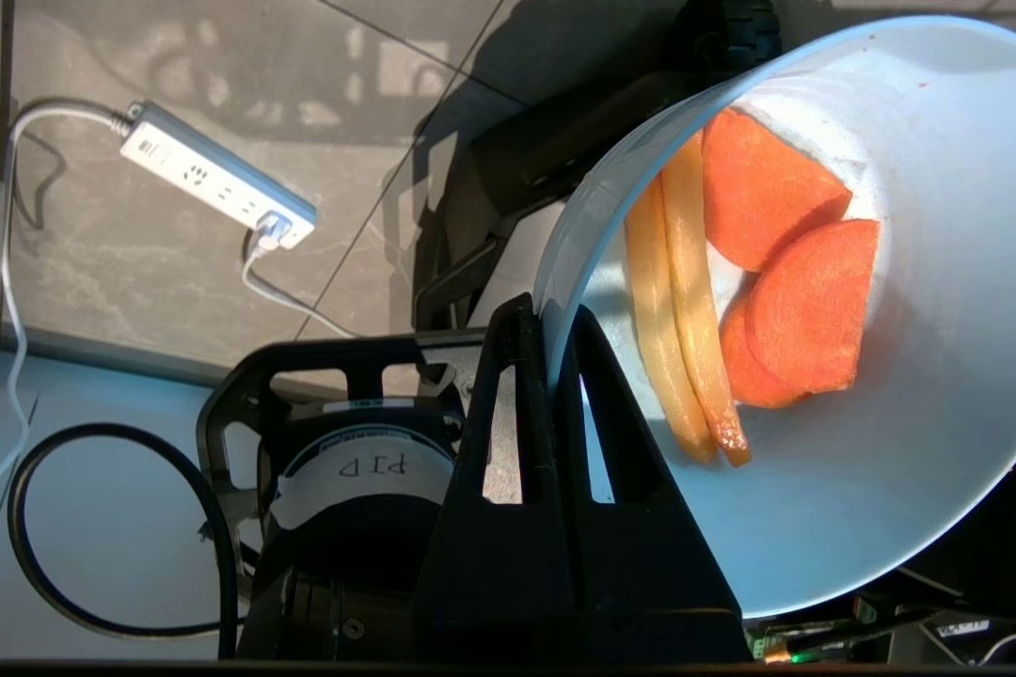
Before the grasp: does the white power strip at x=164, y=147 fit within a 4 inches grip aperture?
Yes.

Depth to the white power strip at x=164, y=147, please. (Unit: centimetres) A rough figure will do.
63 centimetres.

